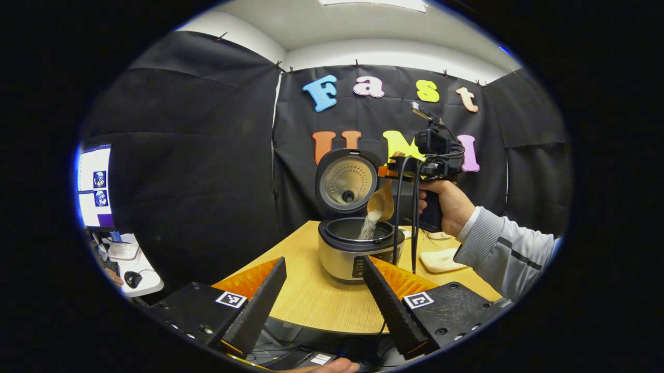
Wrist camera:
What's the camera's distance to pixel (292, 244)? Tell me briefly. From where the picture was taken, pixel (292, 244) is about 647 millimeters away.
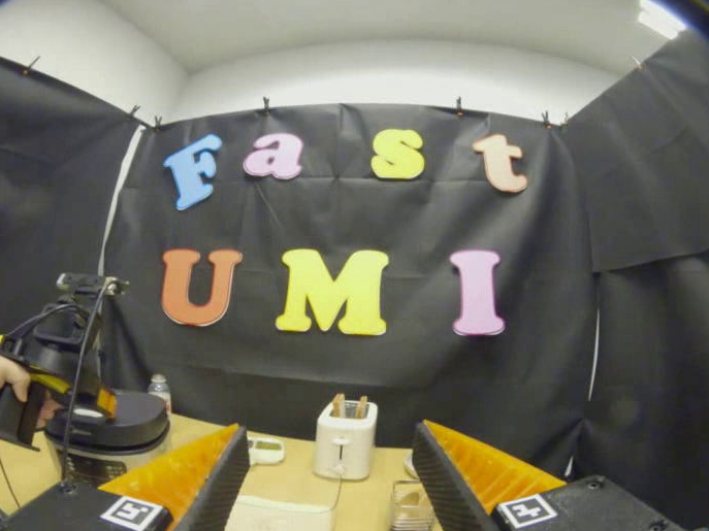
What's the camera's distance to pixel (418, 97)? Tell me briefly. From where the picture was taken, pixel (418, 97) is about 1354 millimeters away.
